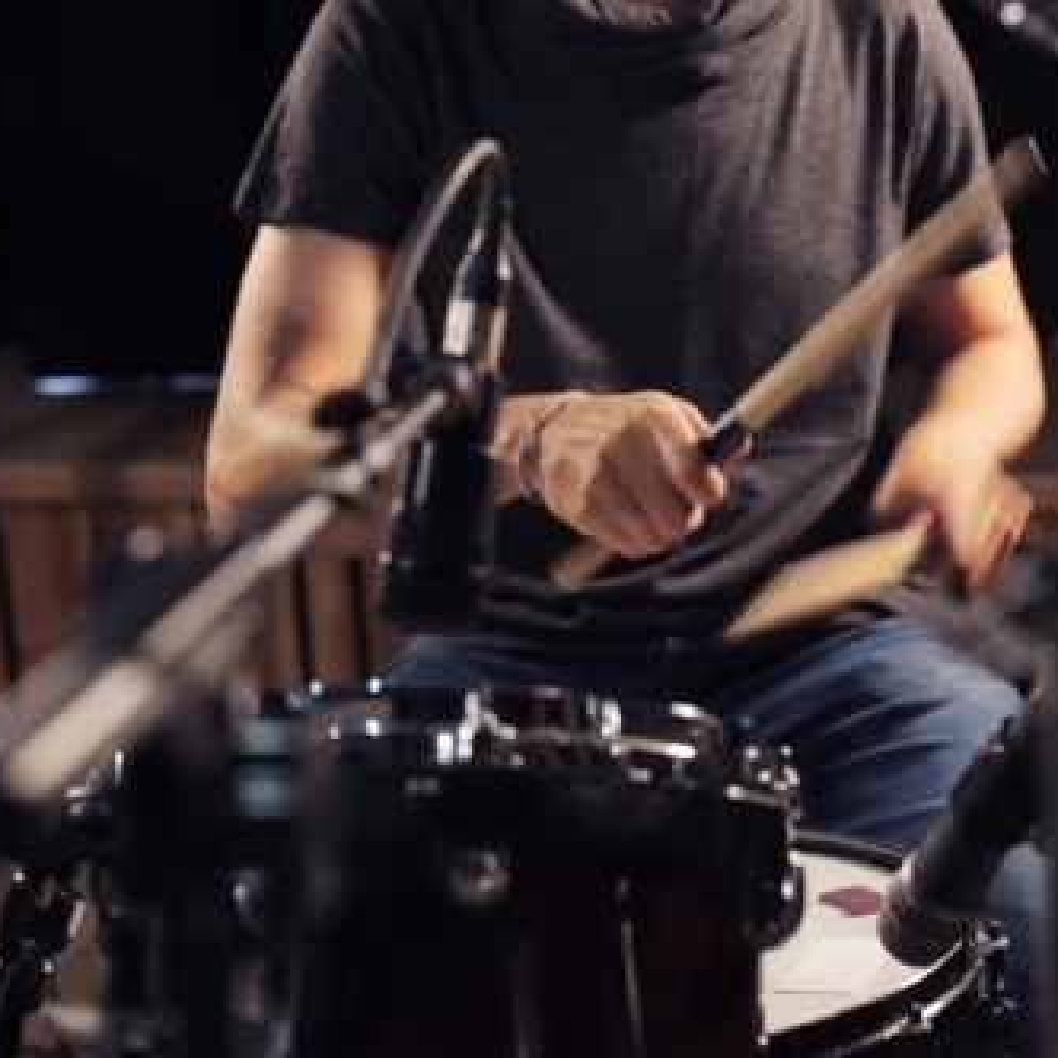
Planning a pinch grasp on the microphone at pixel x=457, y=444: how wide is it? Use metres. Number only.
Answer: 0.04
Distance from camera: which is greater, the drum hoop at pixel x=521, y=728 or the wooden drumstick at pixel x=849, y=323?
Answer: wooden drumstick
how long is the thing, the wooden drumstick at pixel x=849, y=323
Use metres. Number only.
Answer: 0.40
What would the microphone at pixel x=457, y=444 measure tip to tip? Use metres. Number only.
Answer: 0.23
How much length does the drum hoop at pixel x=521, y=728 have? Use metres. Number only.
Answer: 0.25
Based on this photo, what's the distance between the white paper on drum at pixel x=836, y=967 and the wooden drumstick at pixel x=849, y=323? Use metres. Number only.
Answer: 0.40
